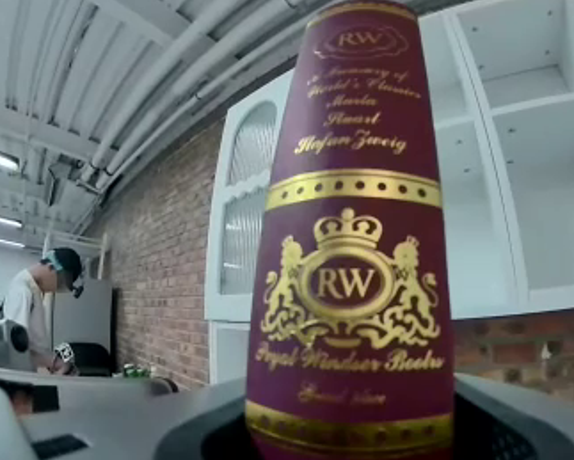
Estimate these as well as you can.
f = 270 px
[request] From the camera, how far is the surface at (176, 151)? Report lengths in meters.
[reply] 2.088 m
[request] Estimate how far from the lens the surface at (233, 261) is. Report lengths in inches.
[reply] 26.6 in
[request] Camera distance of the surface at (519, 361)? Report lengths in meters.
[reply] 0.416 m
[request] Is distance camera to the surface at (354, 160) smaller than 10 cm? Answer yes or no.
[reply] Yes
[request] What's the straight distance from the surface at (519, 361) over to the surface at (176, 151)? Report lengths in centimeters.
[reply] 233.6 cm
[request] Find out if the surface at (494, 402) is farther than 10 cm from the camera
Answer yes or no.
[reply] No
